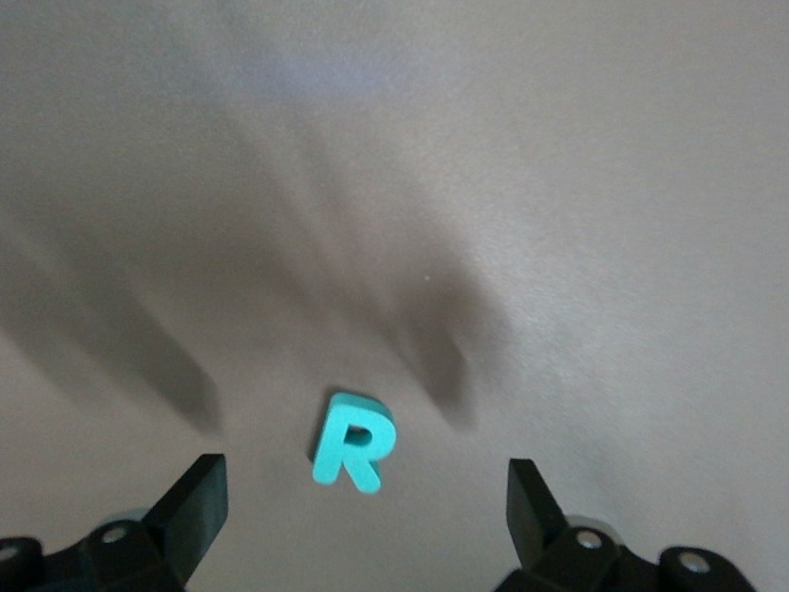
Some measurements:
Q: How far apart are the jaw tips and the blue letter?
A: 16 mm
